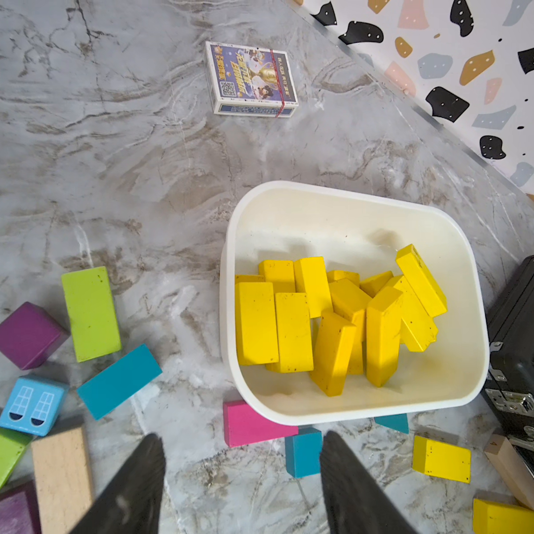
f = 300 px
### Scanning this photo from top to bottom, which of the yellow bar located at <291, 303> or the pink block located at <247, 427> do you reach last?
the pink block

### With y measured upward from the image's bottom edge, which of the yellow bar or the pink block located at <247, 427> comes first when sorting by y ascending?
the pink block

